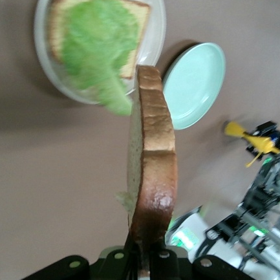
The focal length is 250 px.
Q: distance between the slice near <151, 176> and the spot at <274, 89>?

100.8 centimetres

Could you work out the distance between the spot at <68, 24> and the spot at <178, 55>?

24.7 centimetres

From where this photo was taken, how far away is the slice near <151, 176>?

10.7 centimetres

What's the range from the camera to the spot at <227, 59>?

61.9 centimetres

